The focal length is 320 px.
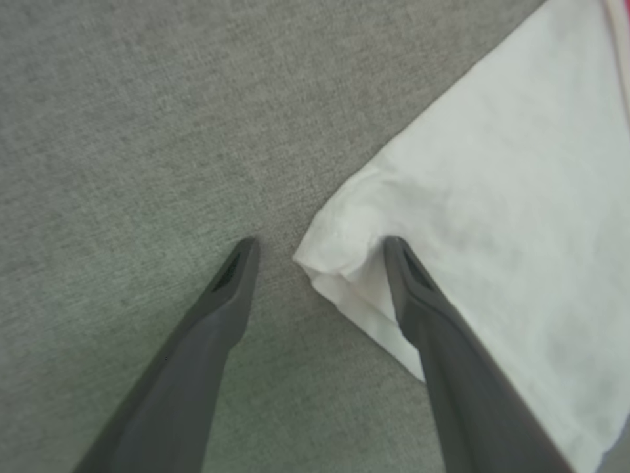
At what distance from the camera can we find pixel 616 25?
0.305ft

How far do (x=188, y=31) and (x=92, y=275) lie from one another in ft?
0.24

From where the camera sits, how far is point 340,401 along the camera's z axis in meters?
0.10

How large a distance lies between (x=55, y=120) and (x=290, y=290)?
8.0cm

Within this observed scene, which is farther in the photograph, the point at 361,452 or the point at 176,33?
the point at 361,452

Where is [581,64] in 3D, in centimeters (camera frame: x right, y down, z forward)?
(8.0, -5.2, 9.3)

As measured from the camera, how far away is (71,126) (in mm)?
83

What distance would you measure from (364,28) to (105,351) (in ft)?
0.39

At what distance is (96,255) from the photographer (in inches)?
3.47

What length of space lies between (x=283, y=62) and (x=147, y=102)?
0.04 m

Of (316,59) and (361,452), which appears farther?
(361,452)

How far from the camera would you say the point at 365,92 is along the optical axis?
8.8 cm

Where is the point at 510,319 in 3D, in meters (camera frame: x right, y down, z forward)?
(0.067, 0.028, 0.111)

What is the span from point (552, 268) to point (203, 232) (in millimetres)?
115

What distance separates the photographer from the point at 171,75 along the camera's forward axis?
8.3 centimetres

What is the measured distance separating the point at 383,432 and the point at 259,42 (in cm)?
12.5

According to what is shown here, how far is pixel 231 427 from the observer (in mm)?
101

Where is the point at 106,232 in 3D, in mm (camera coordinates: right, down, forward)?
(-58, -1, 87)

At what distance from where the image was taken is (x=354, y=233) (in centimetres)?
9.5

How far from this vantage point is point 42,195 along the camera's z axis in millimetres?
84
